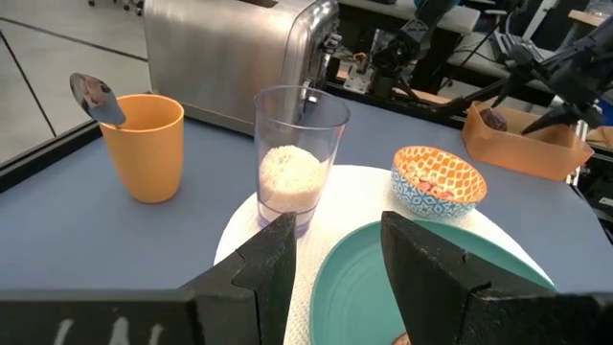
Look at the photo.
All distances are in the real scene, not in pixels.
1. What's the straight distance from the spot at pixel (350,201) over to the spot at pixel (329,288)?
15.8 cm.
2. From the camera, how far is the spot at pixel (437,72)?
96.2 cm.
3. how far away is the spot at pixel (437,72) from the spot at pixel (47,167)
97.9 cm.
